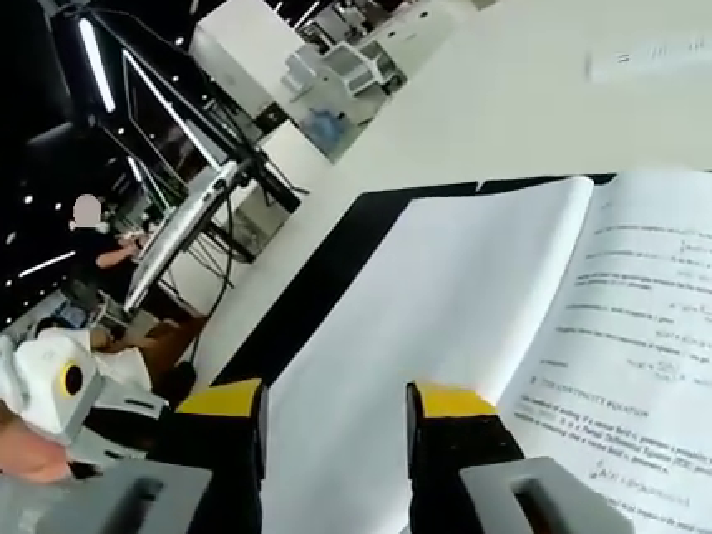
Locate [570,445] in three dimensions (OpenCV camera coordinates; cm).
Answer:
(7.9, 6.7, 9.9)

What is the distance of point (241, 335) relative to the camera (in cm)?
38.4

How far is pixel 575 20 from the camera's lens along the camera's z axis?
0.319m

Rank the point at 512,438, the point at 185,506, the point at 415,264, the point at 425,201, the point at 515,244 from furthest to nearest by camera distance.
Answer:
the point at 425,201 > the point at 415,264 > the point at 515,244 > the point at 512,438 > the point at 185,506

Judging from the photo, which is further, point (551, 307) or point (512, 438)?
point (551, 307)

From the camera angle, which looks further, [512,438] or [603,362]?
[603,362]

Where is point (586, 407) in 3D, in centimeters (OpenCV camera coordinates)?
(8.7, 5.5, 10.4)

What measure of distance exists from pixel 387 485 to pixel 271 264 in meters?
0.372

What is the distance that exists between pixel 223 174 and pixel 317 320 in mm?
277

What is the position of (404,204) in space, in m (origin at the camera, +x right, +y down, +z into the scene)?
(0.046, -0.059, 0.329)

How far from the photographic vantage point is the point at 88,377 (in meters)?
0.200

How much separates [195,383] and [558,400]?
0.395m

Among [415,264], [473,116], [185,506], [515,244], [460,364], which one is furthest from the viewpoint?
[473,116]

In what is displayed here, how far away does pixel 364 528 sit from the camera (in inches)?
5.13

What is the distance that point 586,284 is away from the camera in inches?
5.32

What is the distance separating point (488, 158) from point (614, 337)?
207 millimetres

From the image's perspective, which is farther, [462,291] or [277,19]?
[277,19]

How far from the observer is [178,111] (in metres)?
0.402

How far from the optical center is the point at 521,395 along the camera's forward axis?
5.05 inches

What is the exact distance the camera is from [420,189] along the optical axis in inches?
12.80

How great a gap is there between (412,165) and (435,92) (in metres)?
0.211

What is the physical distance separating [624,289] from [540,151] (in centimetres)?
15.3

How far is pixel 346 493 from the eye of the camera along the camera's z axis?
0.502ft
